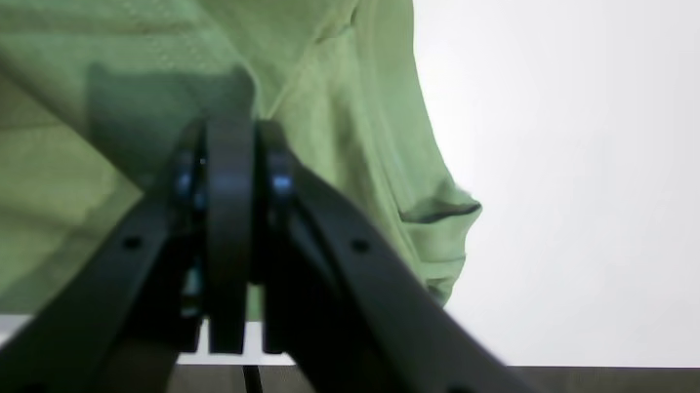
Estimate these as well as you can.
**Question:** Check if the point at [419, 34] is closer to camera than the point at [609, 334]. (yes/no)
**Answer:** Yes.

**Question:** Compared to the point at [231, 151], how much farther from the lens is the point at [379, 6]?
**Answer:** Around 7.2 cm.

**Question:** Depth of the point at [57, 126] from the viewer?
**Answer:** Around 15.5 cm.

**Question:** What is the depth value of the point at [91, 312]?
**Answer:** Around 6.3 cm.

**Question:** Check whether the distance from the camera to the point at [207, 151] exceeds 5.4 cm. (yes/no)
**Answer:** Yes.

